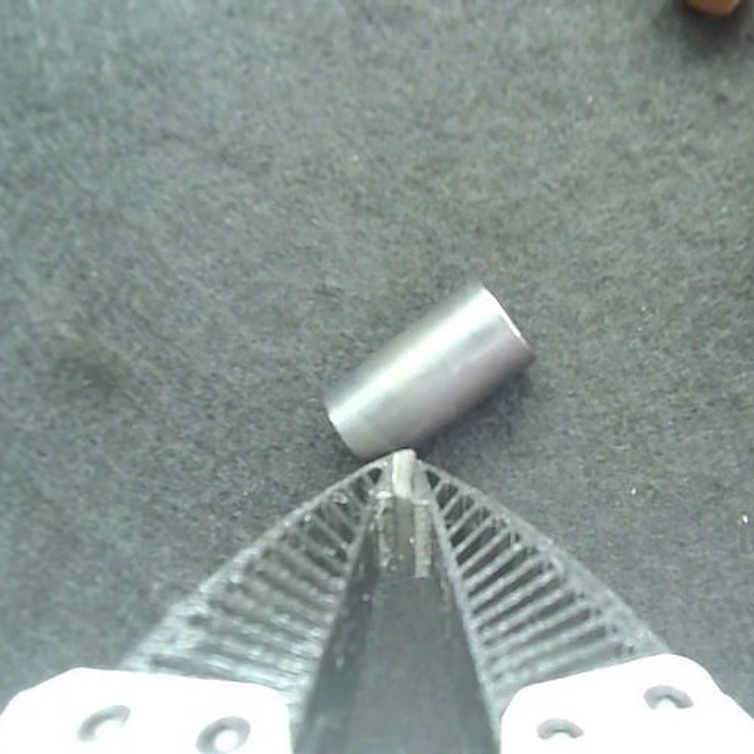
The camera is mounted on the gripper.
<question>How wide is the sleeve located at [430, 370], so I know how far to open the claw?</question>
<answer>Approximately 0.020m.</answer>
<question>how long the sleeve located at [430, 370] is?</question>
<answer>Approximately 0.041m.</answer>
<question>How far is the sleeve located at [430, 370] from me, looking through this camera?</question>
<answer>Approximately 0.140m.</answer>
